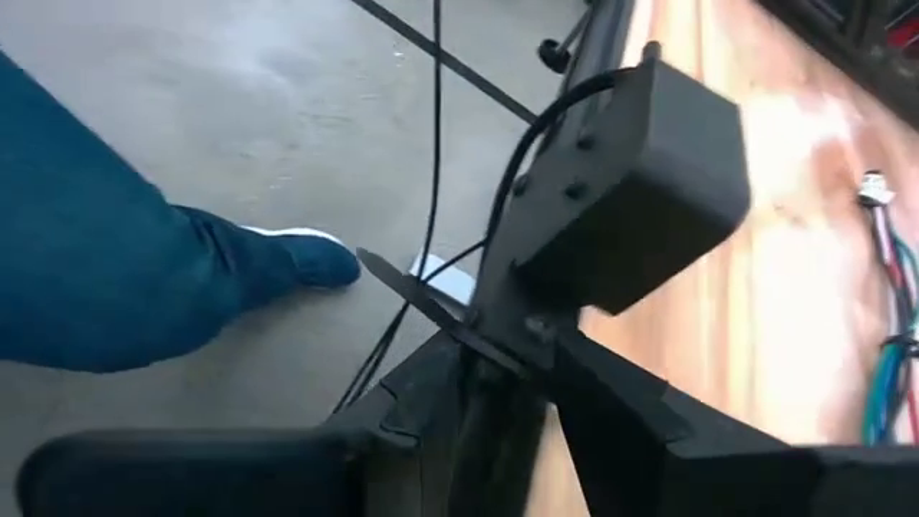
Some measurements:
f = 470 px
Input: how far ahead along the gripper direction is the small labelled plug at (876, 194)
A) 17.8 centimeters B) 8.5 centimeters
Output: A)
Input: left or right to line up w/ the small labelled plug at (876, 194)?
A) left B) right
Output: B)
